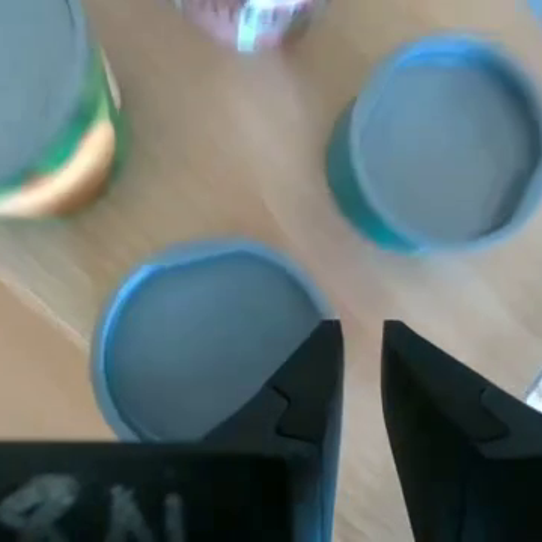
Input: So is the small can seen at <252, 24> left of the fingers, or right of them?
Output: Left.
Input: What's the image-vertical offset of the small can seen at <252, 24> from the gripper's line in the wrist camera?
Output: Up: 3 in.
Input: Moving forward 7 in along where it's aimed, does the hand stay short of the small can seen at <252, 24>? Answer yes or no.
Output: No.
